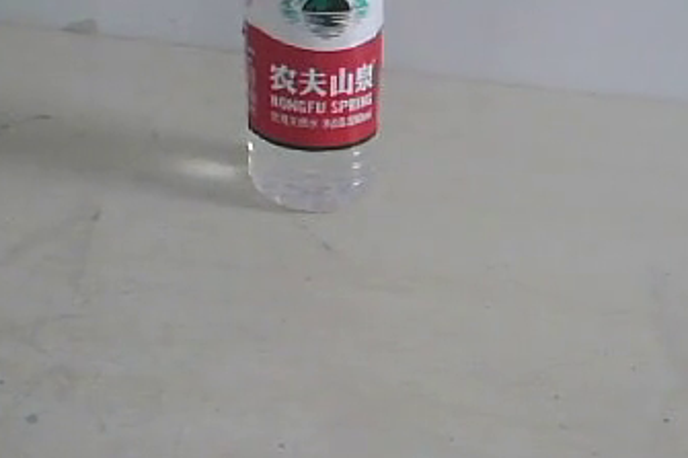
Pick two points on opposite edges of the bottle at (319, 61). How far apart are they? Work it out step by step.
Physical size ≈ 6.0 cm
Endpoints: (247, 61), (380, 61)
Size in the image = 380 − 247 = 133 px
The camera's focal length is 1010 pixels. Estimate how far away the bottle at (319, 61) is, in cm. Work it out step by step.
Depth = focal length × physical size ÷ size in the image = 1010 × 6.0 ÷ 133 = 45.6 cm
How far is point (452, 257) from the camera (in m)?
0.49
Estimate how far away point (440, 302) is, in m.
0.45
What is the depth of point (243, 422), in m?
0.38
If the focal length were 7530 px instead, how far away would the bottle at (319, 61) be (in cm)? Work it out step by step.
Depth = focal length × physical size ÷ size in the image = 7530 × 6.0 ÷ 133 = 339.7 cm
